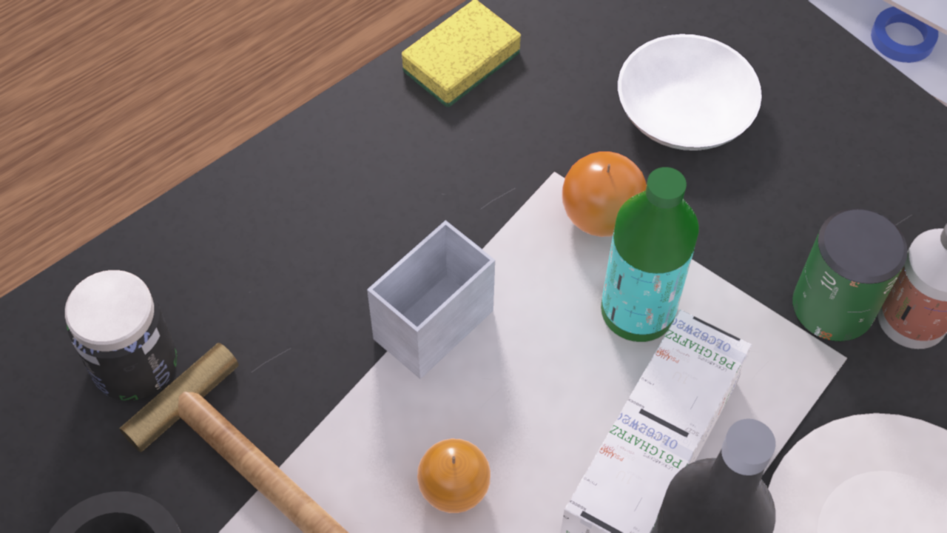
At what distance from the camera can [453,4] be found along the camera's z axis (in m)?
2.48

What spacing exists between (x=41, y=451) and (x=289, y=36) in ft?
4.70

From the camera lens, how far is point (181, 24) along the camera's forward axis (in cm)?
244.9

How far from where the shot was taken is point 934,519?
1093mm

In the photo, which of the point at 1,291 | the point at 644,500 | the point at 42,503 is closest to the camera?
the point at 644,500

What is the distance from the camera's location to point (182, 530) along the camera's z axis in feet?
3.57

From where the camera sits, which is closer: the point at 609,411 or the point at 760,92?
the point at 609,411

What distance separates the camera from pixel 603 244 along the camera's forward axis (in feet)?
4.04

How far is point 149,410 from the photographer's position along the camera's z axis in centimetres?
111.3

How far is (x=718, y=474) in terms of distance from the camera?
0.83m

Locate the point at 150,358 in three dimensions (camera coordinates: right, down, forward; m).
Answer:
(-0.269, 0.077, 1.104)

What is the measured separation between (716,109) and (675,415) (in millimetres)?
379

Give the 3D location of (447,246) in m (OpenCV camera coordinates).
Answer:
(-0.022, -0.017, 1.166)

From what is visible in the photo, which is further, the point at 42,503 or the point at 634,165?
the point at 634,165

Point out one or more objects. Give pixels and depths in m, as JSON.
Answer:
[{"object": "can", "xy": [848, 274], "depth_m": 1.092}, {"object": "jar", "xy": [120, 334], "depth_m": 1.064}]

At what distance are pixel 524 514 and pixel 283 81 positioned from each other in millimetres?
1444

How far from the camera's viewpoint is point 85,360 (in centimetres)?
109.4

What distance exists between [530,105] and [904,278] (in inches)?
15.84
